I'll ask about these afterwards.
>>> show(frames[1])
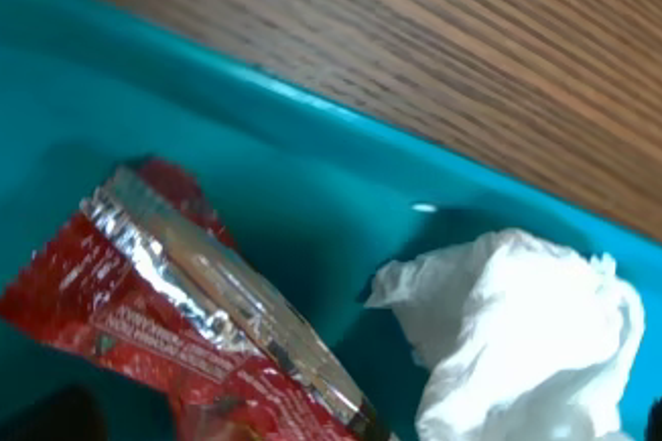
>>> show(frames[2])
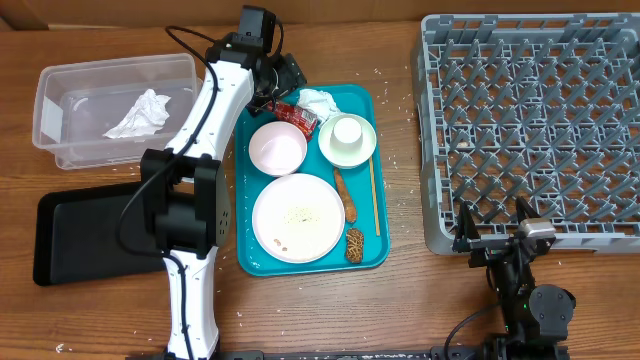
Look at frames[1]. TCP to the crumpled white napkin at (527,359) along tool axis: 5 cm
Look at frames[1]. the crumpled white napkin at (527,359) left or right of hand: right
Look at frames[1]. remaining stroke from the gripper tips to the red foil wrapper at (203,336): 2 cm
